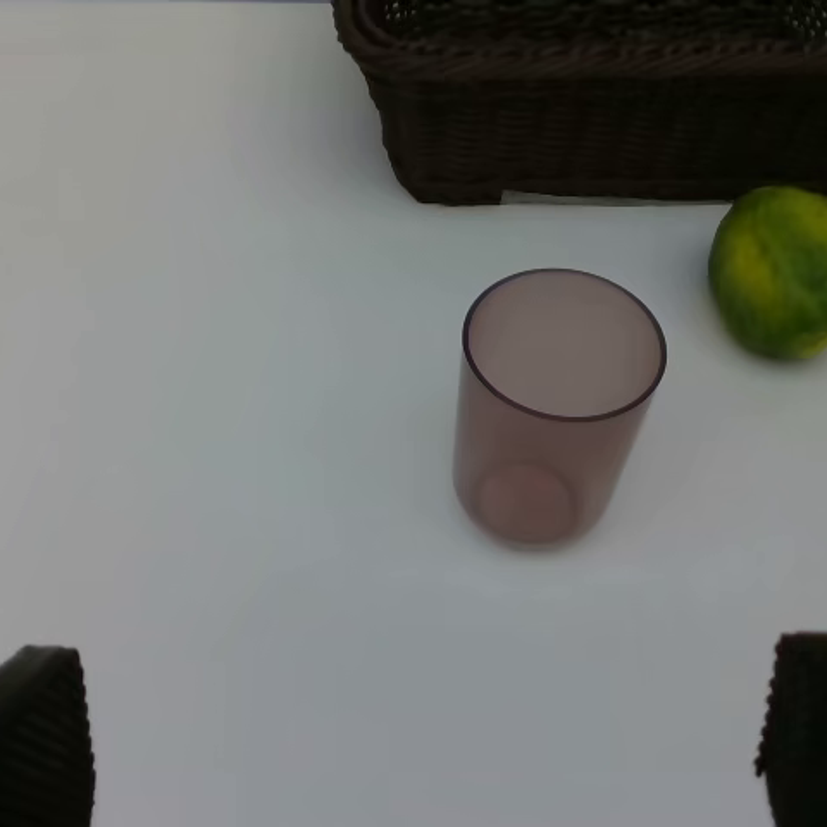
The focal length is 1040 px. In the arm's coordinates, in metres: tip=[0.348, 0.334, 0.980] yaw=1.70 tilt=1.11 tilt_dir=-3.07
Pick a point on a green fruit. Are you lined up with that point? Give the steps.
Green fruit: pixel (786, 259)
Where the gripper would land if it went straight down: below the picture
Offset right in the picture: about 0.175 m
Offset up in the picture: about 0.269 m
Picture right, in the arm's axes = (cos(yaw), sin(yaw)) = (cos(1.70), sin(1.70)) = (-0.129, 0.992)
Picture up, in the arm's axes = (-sin(yaw), cos(yaw)) = (-0.992, -0.129)
Move = offset right * picture right + offset up * picture up = 0.175 * (-0.129, 0.992) + 0.269 * (-0.992, -0.129) = (-0.289, 0.139) m
New position = tip + move = (0.348, 0.334) + (-0.289, 0.139) = (0.059, 0.473) m
Length of the move = sqrt((-0.289)^2 + 0.139^2) = 0.321 m
Lined up (within 0.02 m)? 0.321 >= 0.02, so no
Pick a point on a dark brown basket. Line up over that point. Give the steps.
Dark brown basket: pixel (617, 99)
Where the gripper would land if it went straight down: below the picture
Offset right in the picture: about 0.112 m
Offset up in the picture: about 0.348 m
Picture right, in the arm's axes = (cos(yaw), sin(yaw)) = (cos(1.70), sin(1.70)) = (-0.129, 0.992)
Picture up, in the arm's axes = (-sin(yaw), cos(yaw)) = (-0.992, -0.129)
Move = offset right * picture right + offset up * picture up = 0.112 * (-0.129, 0.992) + 0.348 * (-0.992, -0.129) = (-0.360, 0.066) m
New position = tip + move = (0.348, 0.334) + (-0.360, 0.066) = (-0.012, 0.400) m
Length of the move = sqrt((-0.360)^2 + 0.066^2) = 0.366 m
Already lined up (within 0.02 m)? 0.366 >= 0.02, so no
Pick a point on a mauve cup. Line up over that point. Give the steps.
Mauve cup: pixel (564, 352)
Where the gripper would land if it went straight down: below the picture
Offset right in the picture: about 0.073 m
Offset up in the picture: about 0.198 m
Picture right, in the arm's axes = (cos(yaw), sin(yaw)) = (cos(1.70), sin(1.70)) = (-0.129, 0.992)
Picture up, in the arm's axes = (-sin(yaw), cos(yaw)) = (-0.992, -0.129)
Move = offset right * picture right + offset up * picture up = 0.073 * (-0.129, 0.992) + 0.198 * (-0.992, -0.129) = (-0.206, 0.047) m
New position = tip + move = (0.348, 0.334) + (-0.206, 0.047) = (0.142, 0.381) m
Length of the move = sqrt((-0.206)^2 + 0.047^2) = 0.211 m
Already lined up (within 0.02 m)? 0.211 >= 0.02, so no
